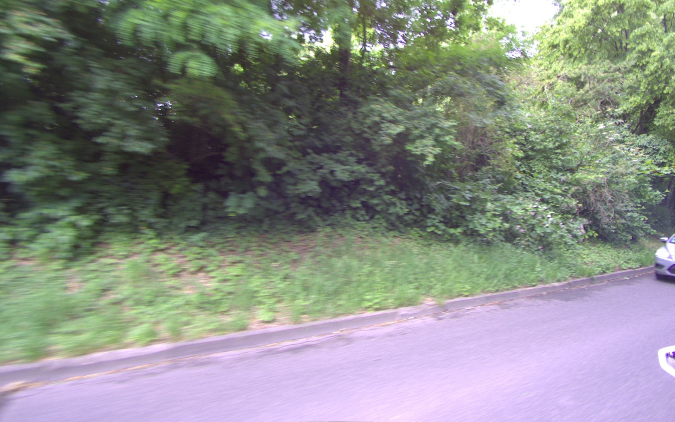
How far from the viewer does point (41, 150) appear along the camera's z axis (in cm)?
440

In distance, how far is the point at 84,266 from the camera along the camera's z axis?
15.0 feet

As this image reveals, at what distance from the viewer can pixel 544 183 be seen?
389 inches

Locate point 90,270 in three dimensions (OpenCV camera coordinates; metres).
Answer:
(-3.28, 0.72, 4.55)

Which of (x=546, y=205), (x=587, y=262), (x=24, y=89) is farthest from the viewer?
(x=546, y=205)

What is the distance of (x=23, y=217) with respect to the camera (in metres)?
4.79

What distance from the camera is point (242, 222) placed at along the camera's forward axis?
6509 millimetres

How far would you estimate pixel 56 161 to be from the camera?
14.9 feet

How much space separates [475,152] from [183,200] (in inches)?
373

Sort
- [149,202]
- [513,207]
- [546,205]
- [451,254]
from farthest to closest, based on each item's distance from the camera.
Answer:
1. [546,205]
2. [513,207]
3. [451,254]
4. [149,202]

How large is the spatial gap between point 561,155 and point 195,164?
36.9 feet

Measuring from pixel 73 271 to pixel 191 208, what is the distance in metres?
1.93

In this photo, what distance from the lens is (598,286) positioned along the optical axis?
7.57 meters

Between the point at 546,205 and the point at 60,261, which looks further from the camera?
the point at 546,205

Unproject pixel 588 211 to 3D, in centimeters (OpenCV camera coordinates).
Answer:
(883, -8, 1230)

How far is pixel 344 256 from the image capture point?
20.4 feet

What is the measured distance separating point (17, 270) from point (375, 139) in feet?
18.9

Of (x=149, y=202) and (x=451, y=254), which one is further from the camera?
(x=451, y=254)

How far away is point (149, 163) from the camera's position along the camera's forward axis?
6.24m

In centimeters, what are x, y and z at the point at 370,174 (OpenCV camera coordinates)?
(62, -78, 723)

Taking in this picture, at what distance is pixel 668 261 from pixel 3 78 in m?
13.8

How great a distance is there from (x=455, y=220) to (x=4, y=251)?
334 inches
